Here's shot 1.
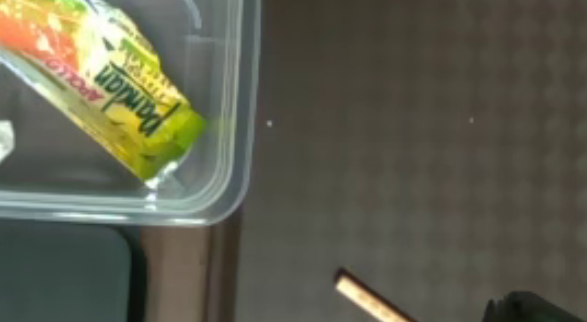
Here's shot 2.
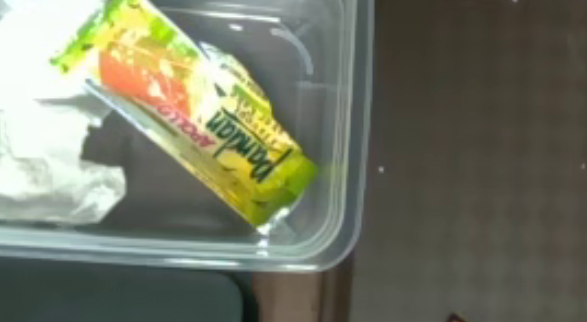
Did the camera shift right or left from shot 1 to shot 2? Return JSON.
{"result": "left"}

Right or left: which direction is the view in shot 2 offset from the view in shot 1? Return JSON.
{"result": "left"}

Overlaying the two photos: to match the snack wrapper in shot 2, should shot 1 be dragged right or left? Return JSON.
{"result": "right"}

